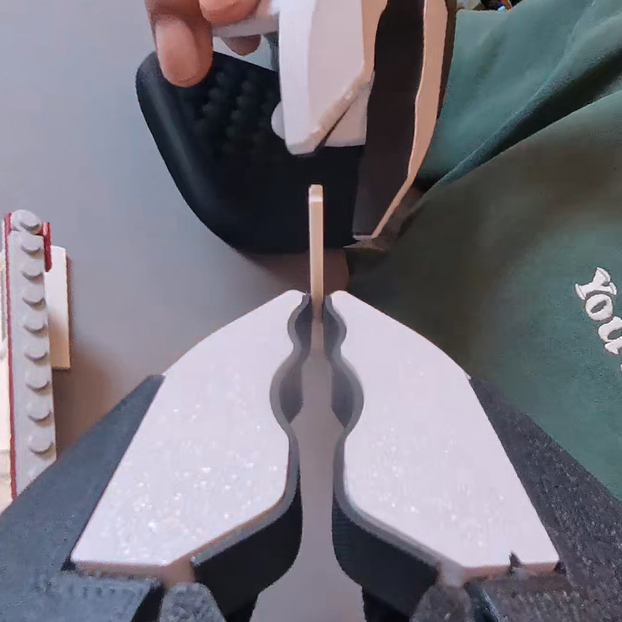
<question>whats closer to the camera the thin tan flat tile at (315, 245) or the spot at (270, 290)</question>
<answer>thin tan flat tile at (315, 245)</answer>
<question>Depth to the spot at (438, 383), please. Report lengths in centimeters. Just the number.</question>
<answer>9.3</answer>
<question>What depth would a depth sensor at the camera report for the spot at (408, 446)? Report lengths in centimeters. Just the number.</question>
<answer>8.0</answer>
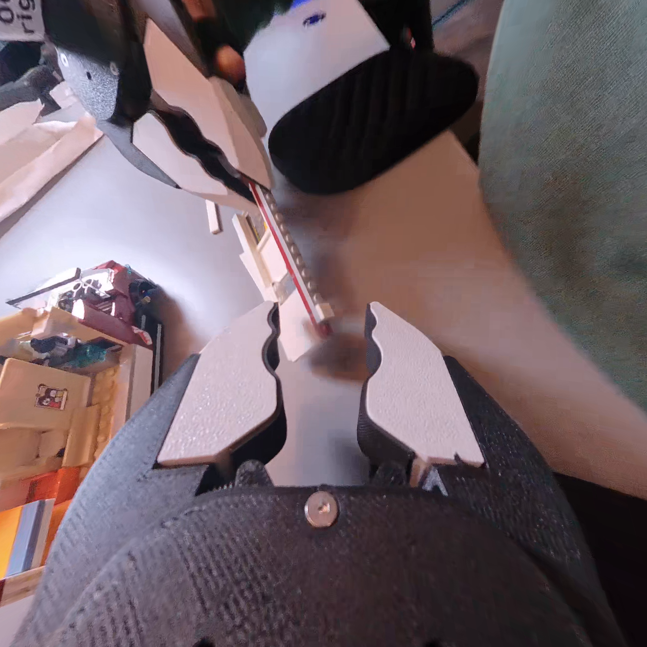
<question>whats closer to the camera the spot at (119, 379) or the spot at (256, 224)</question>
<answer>spot at (119, 379)</answer>
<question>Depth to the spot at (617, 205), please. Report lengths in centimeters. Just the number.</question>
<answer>10.8</answer>
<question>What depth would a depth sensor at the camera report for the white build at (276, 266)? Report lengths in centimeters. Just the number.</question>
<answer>16.9</answer>
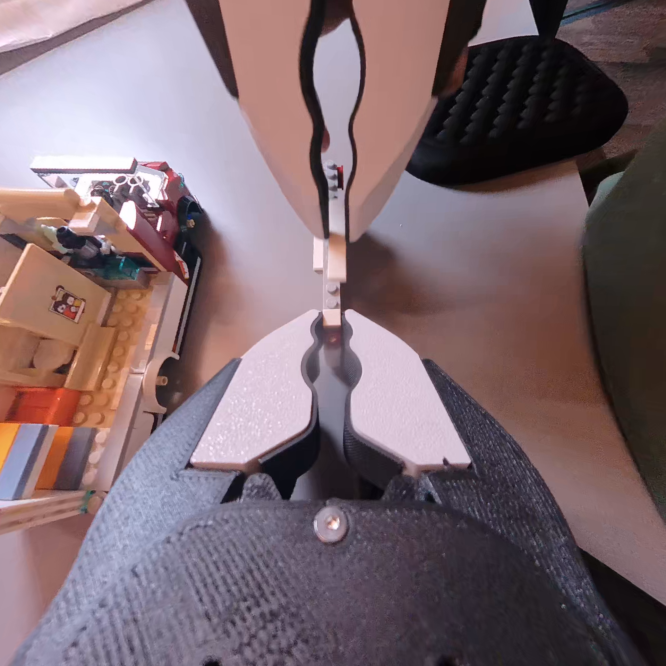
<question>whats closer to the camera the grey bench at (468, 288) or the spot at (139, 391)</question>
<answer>spot at (139, 391)</answer>
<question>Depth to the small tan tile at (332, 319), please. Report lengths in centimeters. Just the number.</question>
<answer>12.3</answer>
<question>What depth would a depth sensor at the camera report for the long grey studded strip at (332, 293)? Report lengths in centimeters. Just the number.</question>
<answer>12.8</answer>
